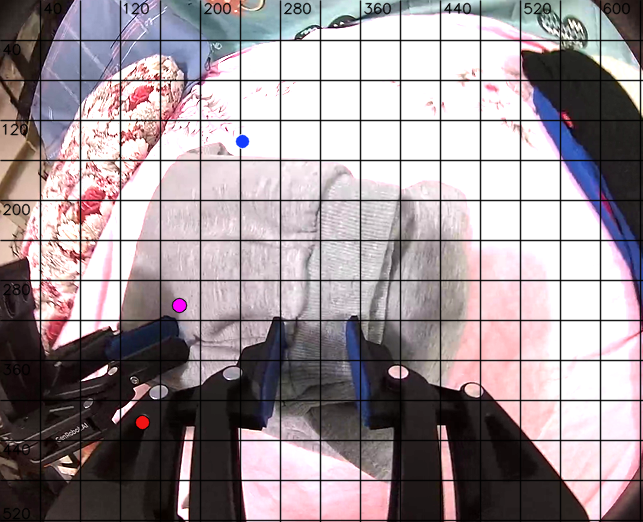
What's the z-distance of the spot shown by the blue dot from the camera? 30.9cm
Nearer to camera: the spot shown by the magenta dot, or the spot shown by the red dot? the spot shown by the red dot
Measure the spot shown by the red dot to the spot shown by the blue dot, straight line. 34.0cm
